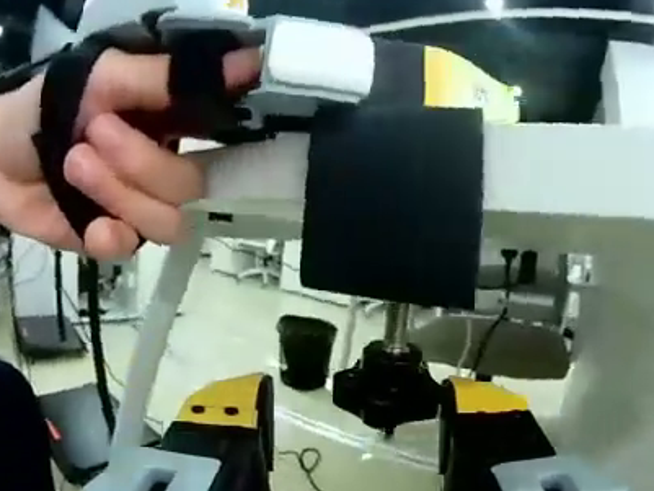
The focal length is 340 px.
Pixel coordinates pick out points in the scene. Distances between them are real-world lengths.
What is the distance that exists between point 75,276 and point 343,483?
1.86 m

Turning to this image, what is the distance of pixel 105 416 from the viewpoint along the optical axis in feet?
2.67

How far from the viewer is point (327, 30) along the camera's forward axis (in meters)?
0.09

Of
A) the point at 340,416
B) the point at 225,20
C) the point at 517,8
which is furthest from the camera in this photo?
the point at 517,8

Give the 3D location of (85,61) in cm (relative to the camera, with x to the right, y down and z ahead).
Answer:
(-9.2, -6.4, 9.0)

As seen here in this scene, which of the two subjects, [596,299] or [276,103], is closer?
[276,103]

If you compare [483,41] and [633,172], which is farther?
[483,41]

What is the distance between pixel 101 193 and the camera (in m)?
0.10

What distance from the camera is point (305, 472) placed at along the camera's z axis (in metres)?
0.88

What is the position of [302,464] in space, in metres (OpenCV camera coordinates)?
(-0.092, 0.686, 0.920)

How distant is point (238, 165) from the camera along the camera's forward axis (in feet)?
0.45

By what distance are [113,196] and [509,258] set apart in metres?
0.66

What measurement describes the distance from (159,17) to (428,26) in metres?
3.68

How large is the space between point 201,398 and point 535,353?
981mm

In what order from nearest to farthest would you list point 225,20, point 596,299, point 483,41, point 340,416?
point 225,20 < point 596,299 < point 340,416 < point 483,41

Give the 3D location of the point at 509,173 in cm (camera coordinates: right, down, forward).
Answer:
(4.7, -1.8, 7.9)

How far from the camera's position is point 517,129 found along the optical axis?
77 mm

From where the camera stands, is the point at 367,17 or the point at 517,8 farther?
the point at 367,17

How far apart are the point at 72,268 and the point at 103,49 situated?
217.7 centimetres

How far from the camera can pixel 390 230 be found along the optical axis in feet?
0.30

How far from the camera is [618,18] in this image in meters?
1.74

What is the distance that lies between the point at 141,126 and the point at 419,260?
0.367ft

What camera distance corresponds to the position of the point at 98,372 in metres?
0.81
